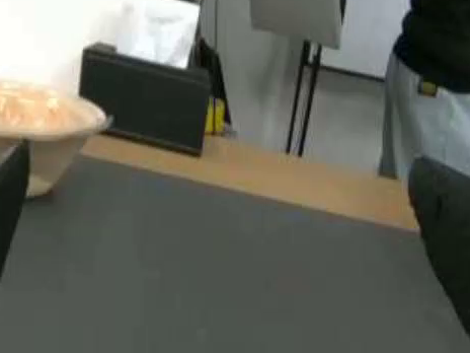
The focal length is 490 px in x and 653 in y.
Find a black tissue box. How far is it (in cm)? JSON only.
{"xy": [155, 101], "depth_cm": 74.1}
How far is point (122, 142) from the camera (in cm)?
74.3
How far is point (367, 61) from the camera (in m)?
2.81
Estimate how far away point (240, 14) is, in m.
3.03
